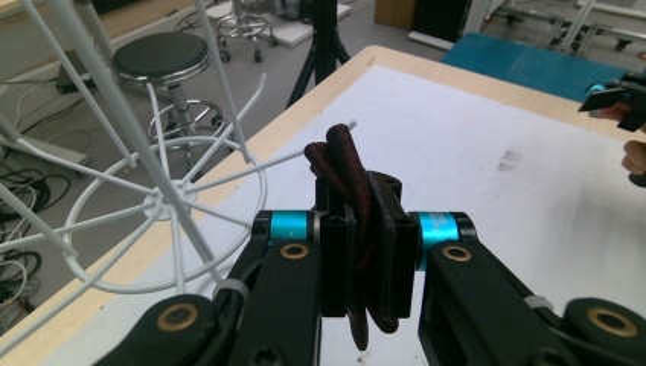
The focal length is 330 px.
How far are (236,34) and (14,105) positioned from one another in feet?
3.938

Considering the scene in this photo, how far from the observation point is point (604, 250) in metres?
0.380

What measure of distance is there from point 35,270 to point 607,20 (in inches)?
133.91

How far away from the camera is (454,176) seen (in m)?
0.457

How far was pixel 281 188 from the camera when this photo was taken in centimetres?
44.7

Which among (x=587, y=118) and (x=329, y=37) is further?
(x=329, y=37)

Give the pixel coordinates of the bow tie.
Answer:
(346, 163)

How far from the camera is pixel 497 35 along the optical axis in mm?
2157

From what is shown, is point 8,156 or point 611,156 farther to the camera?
point 8,156

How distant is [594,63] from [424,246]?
1932mm

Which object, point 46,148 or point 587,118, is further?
point 46,148

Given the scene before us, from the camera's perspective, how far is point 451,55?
155.9 cm

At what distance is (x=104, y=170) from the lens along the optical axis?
1376mm

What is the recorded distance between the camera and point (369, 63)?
2.313 ft

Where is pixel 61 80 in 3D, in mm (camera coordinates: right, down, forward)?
(-1400, -551, 1756)

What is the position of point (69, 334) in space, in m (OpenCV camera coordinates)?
(-0.250, 0.149, 0.323)

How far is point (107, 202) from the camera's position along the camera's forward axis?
4.476 ft

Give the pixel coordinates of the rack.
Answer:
[163, 199]

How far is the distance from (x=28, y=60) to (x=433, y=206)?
1757 mm
